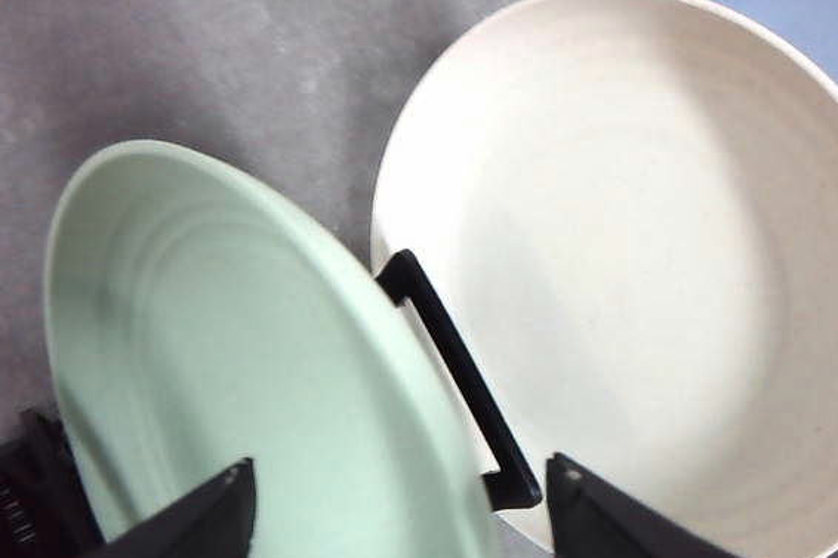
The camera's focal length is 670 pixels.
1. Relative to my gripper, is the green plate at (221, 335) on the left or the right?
left
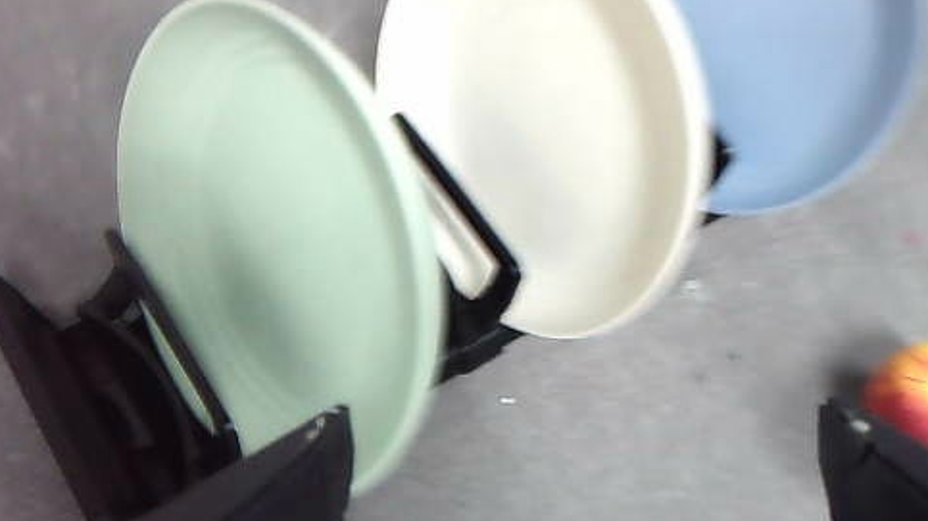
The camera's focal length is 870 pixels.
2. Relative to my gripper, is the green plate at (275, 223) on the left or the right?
left
